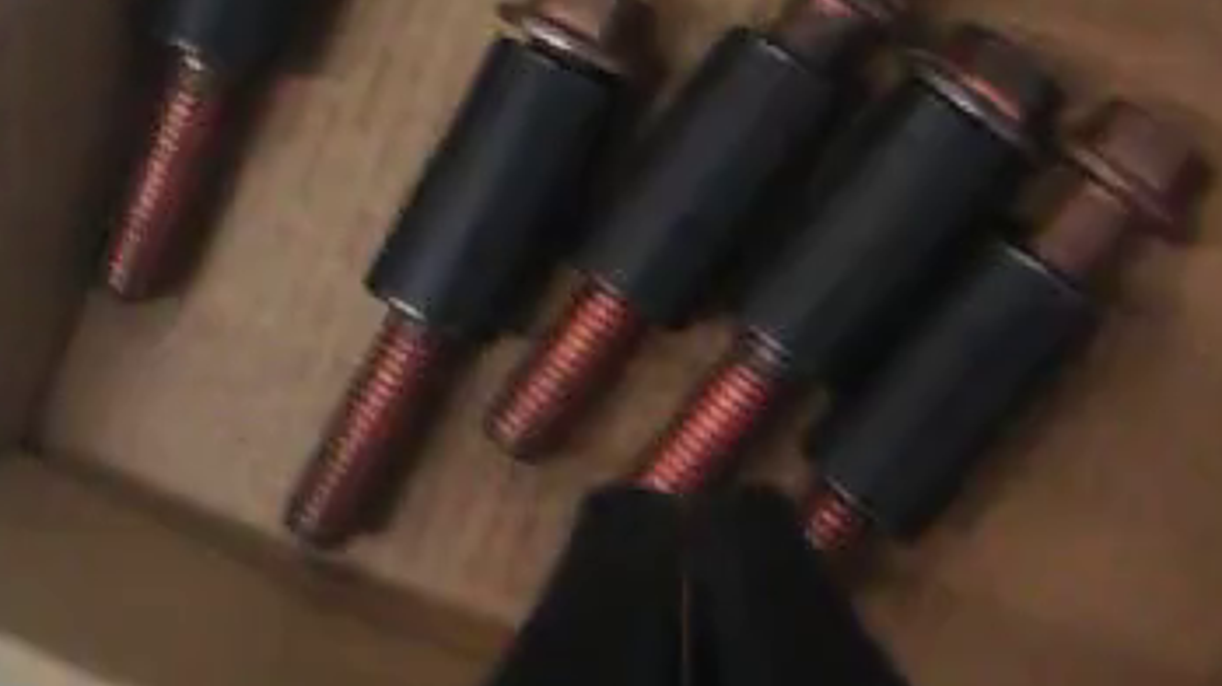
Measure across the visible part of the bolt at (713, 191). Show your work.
Physical span ≈ 1.5 cm
Endpoints: (649, 146), (751, 219)
Span in the image = √((751 - 649)² + (219 - 146)²) = 125 px
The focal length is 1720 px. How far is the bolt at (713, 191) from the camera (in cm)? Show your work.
Distance from the camera = focal length · physical span / span in the image = 1720 · 1.5 / 125 = 20.6 cm
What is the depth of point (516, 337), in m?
0.212
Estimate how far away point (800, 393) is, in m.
0.199
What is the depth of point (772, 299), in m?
0.193
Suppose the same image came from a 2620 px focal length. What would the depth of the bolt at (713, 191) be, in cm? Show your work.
Distance from the camera = focal length · physical span / span in the image = 2620 · 1.5 / 125 = 31.4 cm
